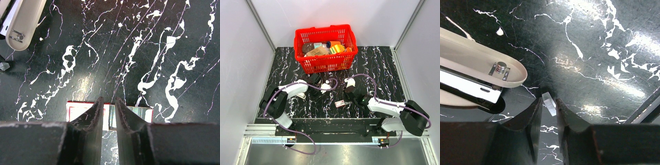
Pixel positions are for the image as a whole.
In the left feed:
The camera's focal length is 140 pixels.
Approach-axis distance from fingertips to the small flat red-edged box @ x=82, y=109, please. Approximately 0.023 m.
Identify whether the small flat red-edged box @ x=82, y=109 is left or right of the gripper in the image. Should be left.
